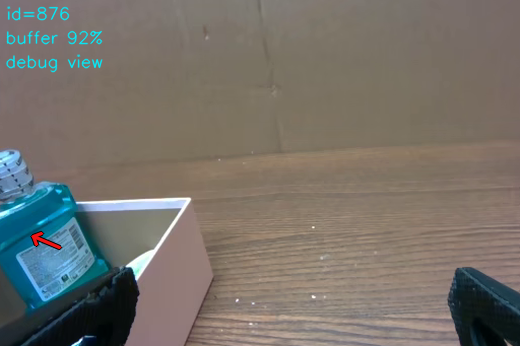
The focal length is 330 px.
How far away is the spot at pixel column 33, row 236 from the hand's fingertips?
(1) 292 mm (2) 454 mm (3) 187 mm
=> 1
